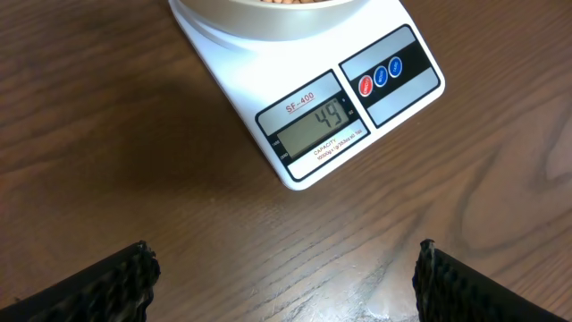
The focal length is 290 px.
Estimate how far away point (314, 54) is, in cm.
20.7
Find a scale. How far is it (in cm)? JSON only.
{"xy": [324, 89], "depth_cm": 20.8}
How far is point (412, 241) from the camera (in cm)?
22.5
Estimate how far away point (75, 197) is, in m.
0.19
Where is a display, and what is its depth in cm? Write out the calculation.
Position in the image: (315, 126)
Endpoints: (284, 146), (343, 108)
Size in the image = sqrt((343 - 284)^2 + (146 - 108)^2) = 70 px
Actual size ≈ 5.2 cm
Depth = focal length * actual size / size in the image = 290 * 5.2 / 70 = 21.5 cm
